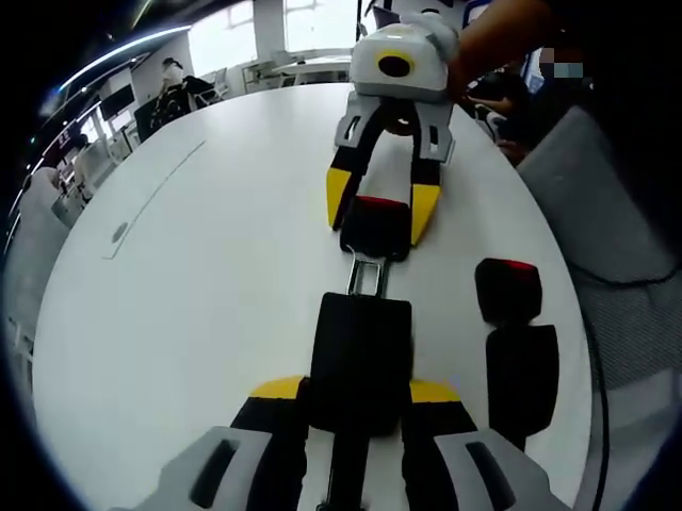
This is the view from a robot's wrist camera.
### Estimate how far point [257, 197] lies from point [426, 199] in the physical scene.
Roughly 6.5 in

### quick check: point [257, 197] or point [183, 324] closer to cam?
Point [183, 324]

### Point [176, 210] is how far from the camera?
Roughly 8.2 in

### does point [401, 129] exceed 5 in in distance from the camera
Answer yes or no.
Yes

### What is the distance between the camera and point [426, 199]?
Roughly 6.1 in

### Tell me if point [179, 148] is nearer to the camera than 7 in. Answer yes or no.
No

